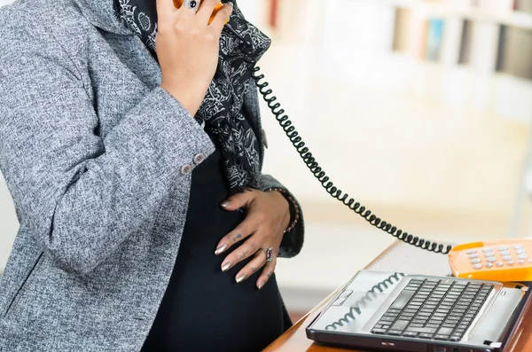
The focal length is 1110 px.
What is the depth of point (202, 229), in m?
1.588
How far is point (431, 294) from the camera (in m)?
1.462
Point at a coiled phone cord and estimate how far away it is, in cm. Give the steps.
Position in the image: (321, 172)
Edge pixels: (225, 27), (443, 254)
Apparent size = √((443 − 225)² + (254 − 27)²) = 315 px
True size ≈ 52.3 cm
Depth = focal length × true size ÷ apparent size = 1110 × 52.3 ÷ 315 = 184.3 cm
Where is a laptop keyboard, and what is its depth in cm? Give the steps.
Position in the image: (434, 309)
Edge pixels: (373, 326), (492, 288)
Apparent size = √((492 − 373)² + (326 − 288)²) = 125 px
True size ≈ 15.9 cm
Depth = focal length × true size ÷ apparent size = 1110 × 15.9 ÷ 125 = 141.2 cm
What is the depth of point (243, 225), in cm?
162.7
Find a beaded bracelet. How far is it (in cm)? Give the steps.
Position in the image: (292, 207)
Edge pixels: (281, 188), (295, 224)
Apparent size = √((295 − 281)² + (224 − 188)²) = 39 px
True size ≈ 6.4 cm
Depth = focal length × true size ÷ apparent size = 1110 × 6.4 ÷ 39 = 182.2 cm
